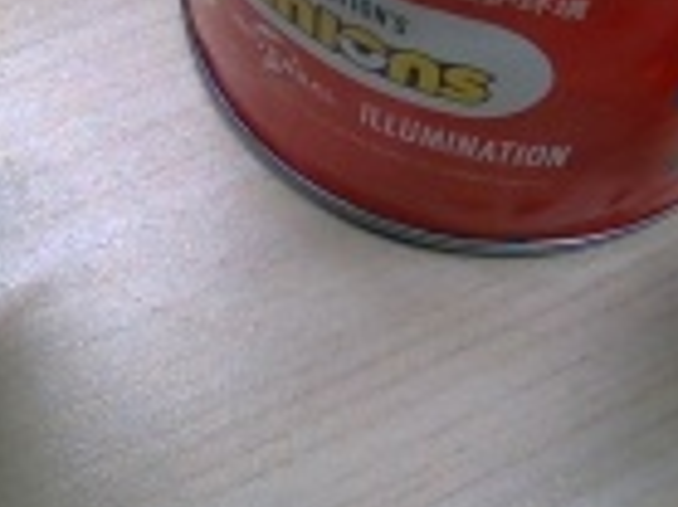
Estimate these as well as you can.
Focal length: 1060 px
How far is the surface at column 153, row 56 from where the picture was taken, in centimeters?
The depth is 12.1 cm.
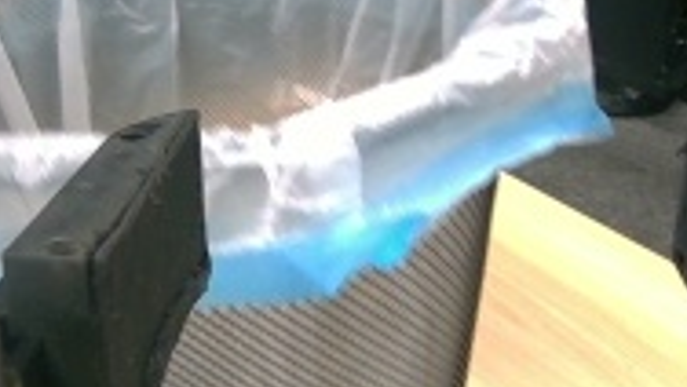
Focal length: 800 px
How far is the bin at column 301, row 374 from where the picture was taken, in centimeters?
The depth is 23.0 cm.
